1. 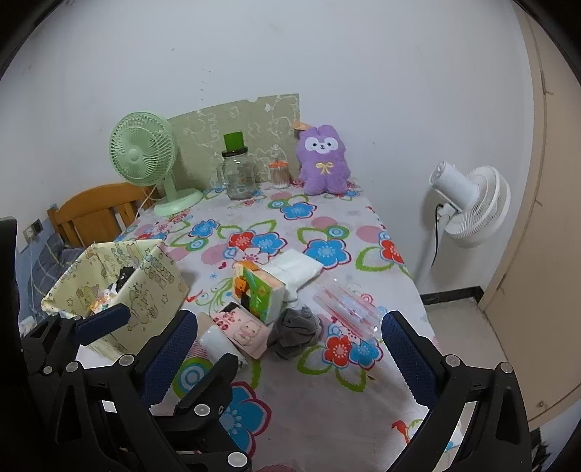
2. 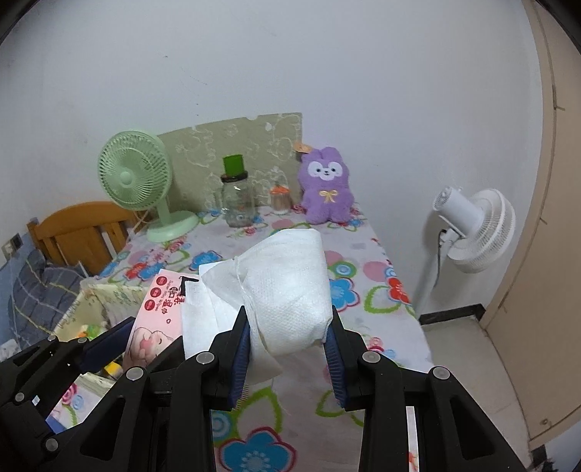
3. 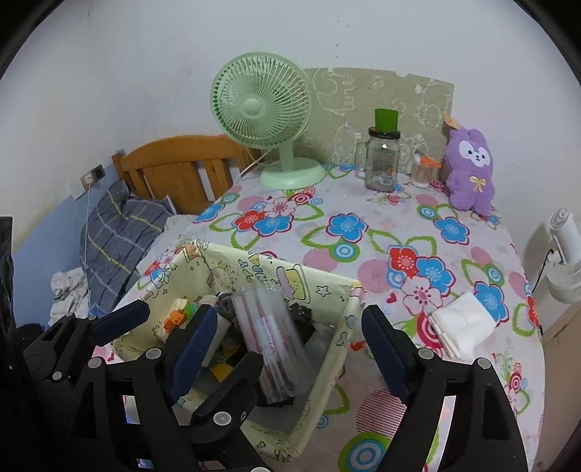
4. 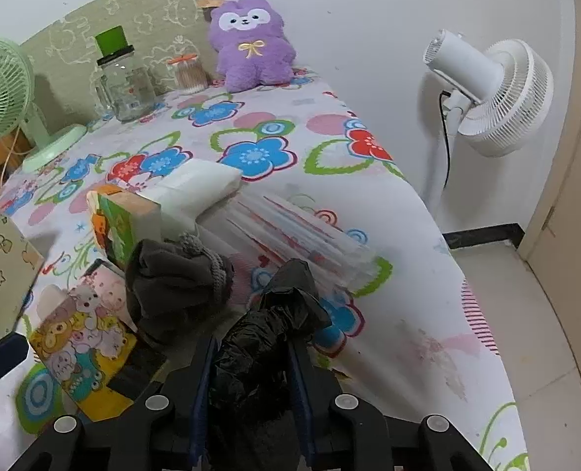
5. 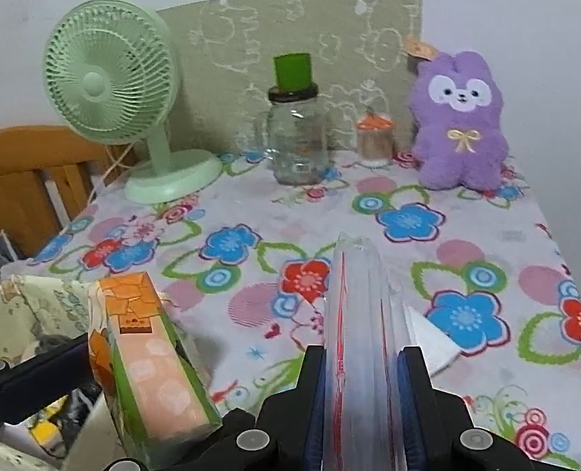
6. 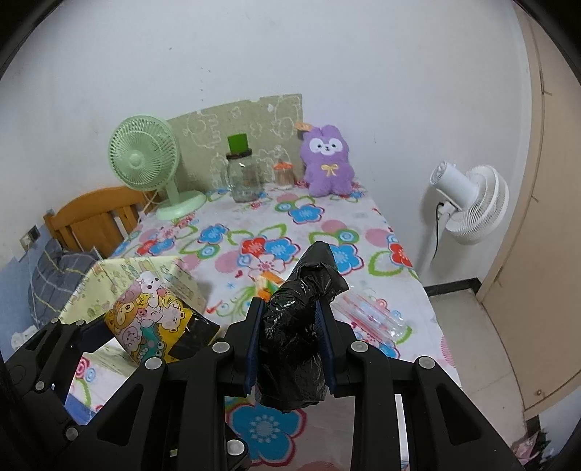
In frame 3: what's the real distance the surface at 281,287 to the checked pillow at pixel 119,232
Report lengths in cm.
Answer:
94.5
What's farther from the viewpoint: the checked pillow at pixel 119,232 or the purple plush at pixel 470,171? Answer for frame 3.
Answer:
checked pillow
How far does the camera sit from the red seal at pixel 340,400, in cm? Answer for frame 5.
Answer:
9.8
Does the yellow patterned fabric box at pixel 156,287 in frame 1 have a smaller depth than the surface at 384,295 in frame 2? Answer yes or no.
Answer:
Yes
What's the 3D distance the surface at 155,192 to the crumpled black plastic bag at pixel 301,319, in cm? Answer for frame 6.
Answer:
83.3
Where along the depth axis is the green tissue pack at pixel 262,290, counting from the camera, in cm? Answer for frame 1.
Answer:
25.1
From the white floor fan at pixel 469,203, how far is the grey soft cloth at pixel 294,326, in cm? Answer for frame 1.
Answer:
65.0
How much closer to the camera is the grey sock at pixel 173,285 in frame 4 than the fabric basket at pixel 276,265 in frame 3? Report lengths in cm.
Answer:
8.0
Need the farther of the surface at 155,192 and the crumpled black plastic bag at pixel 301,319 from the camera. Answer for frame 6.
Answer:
surface at 155,192
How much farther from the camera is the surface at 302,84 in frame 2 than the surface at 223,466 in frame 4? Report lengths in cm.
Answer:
48.7
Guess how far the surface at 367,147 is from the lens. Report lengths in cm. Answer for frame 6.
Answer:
64.0
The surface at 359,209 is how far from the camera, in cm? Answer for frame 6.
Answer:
51.9
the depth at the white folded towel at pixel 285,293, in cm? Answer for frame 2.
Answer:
10.4
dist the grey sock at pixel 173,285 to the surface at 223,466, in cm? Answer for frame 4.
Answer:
8.2
